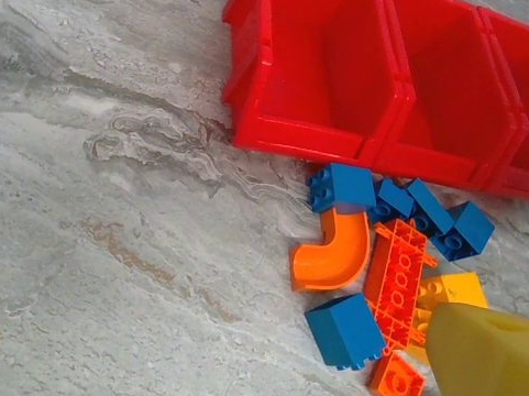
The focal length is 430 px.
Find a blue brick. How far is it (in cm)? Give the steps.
Pixel: (343, 326)
Edge pixels: (319, 347), (374, 321)
Size in pixels = sqrt((374 - 319)^2 + (347 - 321)^2) = 61 px
True size ≈ 4.2 cm
Depth = focal length * true size / size in pixels = 430 * 4.2 / 61 = 29.6 cm
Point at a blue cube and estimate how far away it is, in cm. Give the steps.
Pixel: (465, 241)
Edge pixels: (442, 254), (483, 212)
Size in pixels = sqrt((483 - 442)^2 + (254 - 212)^2) = 59 px
True size ≈ 5.1 cm
Depth = focal length * true size / size in pixels = 430 * 5.1 / 59 = 37.2 cm
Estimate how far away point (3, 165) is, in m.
0.281
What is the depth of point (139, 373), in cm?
26.0
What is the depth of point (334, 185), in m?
0.330
